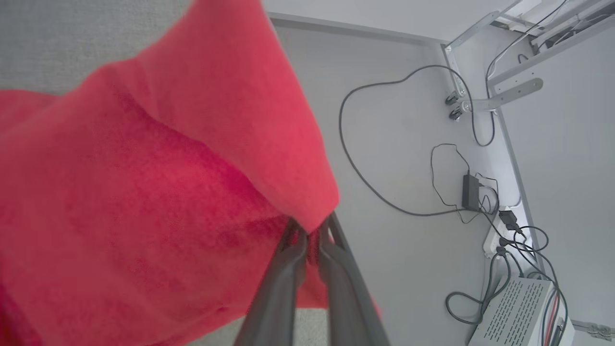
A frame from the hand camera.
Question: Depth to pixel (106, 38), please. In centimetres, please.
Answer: 19.8 centimeters

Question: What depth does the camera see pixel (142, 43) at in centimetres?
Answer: 21.0 centimeters

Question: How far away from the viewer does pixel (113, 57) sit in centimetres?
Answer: 19.6 centimeters

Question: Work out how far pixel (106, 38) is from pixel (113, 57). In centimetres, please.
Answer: 2.1 centimeters

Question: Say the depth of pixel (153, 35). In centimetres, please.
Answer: 21.5 centimeters

